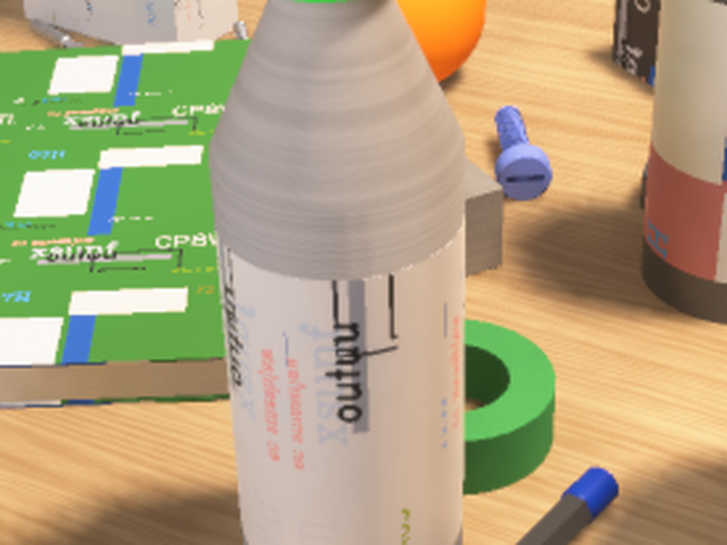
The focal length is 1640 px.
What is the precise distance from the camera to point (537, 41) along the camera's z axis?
685mm

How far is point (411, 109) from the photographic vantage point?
34.4 cm

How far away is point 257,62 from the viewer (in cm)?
34.4

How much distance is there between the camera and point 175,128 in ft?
1.962

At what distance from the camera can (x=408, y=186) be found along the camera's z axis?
34.4 cm

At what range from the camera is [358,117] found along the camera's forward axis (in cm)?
33.8

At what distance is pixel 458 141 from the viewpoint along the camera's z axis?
358mm

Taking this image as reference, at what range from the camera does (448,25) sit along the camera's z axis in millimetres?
619
